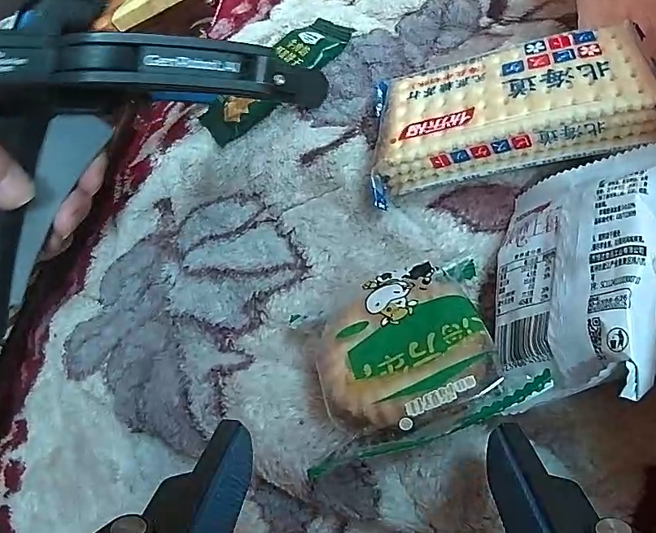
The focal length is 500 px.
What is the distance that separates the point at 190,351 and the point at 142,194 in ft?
0.448

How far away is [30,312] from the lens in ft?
0.965

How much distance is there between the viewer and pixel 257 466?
15.1 cm

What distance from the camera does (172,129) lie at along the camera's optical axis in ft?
1.015

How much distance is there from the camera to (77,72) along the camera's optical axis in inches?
5.95

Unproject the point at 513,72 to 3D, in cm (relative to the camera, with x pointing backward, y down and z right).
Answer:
(-16.9, -7.4, 6.7)

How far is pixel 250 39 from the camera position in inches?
13.03

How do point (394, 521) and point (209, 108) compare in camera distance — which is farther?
point (209, 108)

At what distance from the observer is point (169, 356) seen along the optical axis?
0.630 feet

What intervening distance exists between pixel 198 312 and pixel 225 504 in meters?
0.120

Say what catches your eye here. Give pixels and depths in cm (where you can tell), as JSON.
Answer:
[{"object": "round green-labelled biscuit pack", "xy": [402, 352], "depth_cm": 13.2}, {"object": "white snack bag", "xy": [584, 279], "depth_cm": 11.8}, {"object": "clear soda cracker pack", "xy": [516, 116]}]

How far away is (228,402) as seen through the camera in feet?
0.536

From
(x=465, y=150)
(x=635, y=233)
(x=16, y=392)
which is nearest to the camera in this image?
(x=635, y=233)

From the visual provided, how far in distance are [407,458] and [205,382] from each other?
0.263 feet

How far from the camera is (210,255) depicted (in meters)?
0.222

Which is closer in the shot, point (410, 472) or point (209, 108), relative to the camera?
point (410, 472)

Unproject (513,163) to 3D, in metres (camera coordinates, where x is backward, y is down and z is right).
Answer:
(-0.163, -0.037, 0.063)

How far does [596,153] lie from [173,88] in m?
0.151
